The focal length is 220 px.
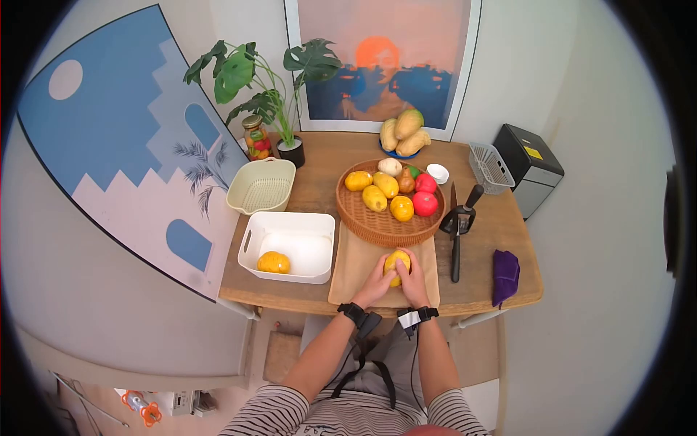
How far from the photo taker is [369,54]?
65.3 centimetres

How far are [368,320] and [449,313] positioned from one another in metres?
0.24

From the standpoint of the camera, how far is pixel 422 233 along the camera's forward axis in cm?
60.5

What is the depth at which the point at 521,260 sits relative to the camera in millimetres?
581

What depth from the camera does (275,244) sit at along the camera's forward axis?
61.9cm

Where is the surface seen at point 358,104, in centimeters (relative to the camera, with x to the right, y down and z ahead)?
(7.3, -49.2, 84.9)

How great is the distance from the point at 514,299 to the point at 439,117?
2.597 feet

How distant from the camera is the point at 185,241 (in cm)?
47.6

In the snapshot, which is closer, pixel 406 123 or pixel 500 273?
pixel 500 273

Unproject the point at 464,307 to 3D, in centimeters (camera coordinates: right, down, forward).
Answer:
(35.1, 24.5, 53.3)

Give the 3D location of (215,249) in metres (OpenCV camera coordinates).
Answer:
(-0.368, 0.083, 0.579)

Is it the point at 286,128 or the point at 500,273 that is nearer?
the point at 500,273

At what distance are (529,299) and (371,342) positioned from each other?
0.82 meters

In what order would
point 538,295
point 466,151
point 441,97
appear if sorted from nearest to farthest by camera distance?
point 538,295 < point 441,97 < point 466,151

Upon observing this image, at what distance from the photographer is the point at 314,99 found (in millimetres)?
840

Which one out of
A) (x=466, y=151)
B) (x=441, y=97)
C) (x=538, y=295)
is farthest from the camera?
(x=466, y=151)

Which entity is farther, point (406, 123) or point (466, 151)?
point (466, 151)

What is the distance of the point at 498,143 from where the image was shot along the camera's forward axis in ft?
2.98

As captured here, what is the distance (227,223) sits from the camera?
64.6cm

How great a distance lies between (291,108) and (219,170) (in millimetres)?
471

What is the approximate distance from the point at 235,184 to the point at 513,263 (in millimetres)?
956

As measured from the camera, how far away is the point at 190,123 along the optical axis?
50.2cm

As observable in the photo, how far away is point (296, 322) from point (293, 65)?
1269 mm
